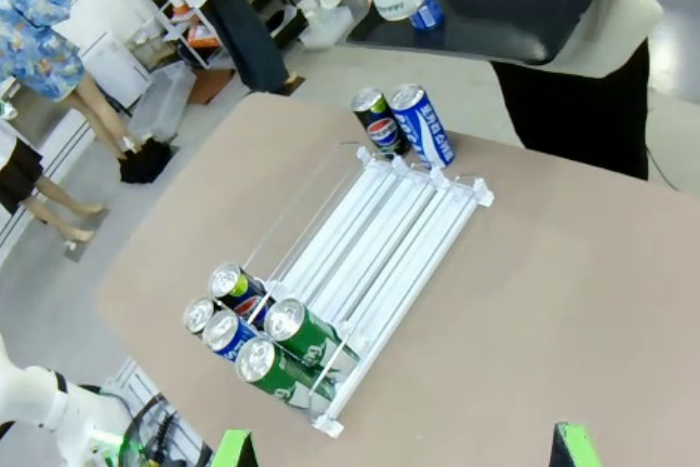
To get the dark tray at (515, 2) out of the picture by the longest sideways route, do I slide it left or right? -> Left.
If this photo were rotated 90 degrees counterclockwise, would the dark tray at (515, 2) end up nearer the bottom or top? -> Top.
